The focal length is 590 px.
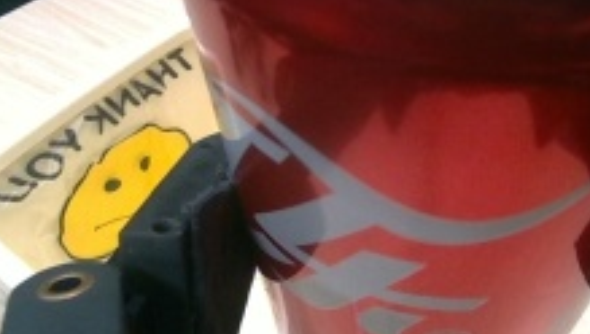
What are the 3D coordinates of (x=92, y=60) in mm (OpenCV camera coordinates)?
(-179, -97, 544)

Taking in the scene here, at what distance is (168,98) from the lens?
0.318 metres

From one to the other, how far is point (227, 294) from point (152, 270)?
16 millimetres

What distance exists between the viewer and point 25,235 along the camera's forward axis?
279 millimetres

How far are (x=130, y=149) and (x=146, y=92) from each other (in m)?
0.031

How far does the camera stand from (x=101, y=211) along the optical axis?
31.2 centimetres

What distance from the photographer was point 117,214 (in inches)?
12.67

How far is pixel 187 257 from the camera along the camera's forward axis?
7.3 centimetres

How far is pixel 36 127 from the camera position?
0.867 ft

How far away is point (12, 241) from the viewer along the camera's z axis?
0.894 feet

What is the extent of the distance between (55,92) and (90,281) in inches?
19.19

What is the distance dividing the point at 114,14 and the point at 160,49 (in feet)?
1.081

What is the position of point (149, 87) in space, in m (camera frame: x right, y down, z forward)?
(-0.073, -0.041, 0.306)

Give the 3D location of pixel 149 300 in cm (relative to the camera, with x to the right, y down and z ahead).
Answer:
(-1.7, 1.6, 7.4)

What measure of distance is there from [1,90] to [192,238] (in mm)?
511

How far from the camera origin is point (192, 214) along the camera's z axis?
75mm

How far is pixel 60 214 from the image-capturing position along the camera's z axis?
0.959 feet
